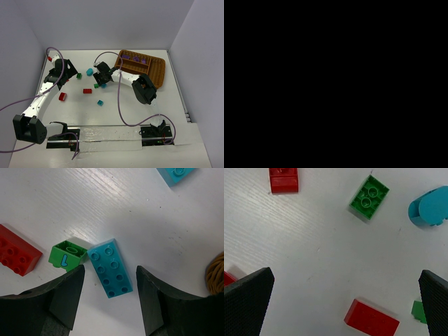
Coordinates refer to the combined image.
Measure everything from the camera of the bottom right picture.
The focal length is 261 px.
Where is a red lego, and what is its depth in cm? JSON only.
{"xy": [371, 321], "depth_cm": 32.3}
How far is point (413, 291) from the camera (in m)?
0.356
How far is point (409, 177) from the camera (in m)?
0.355
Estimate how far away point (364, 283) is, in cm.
33.9
